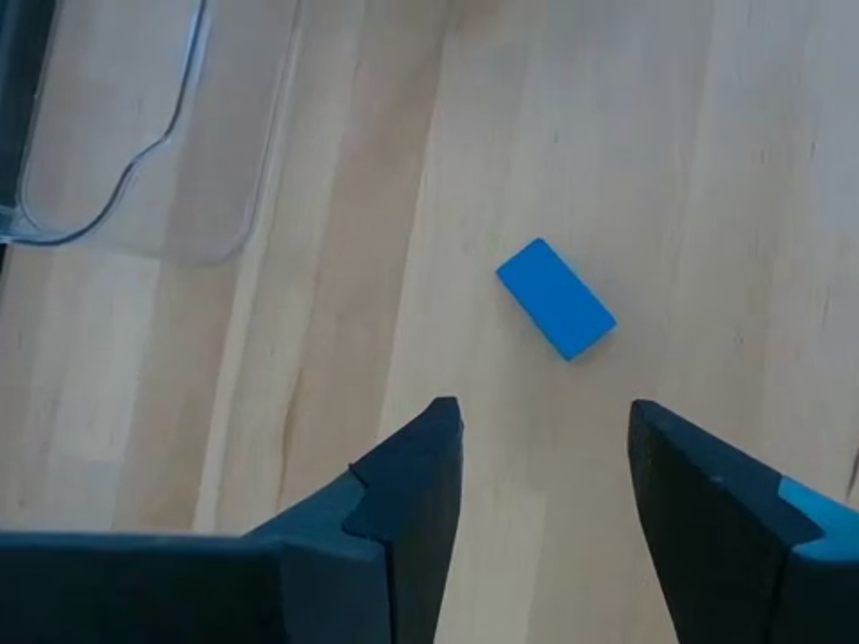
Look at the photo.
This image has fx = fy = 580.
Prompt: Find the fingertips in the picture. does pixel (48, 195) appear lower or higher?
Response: higher

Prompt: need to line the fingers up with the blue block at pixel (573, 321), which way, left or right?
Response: right

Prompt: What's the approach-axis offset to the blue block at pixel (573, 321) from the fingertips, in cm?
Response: 17.8 cm

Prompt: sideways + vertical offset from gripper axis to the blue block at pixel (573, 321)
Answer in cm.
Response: right by 2.9 cm; down by 4.1 cm

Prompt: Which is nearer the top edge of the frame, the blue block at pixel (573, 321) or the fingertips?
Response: the blue block at pixel (573, 321)

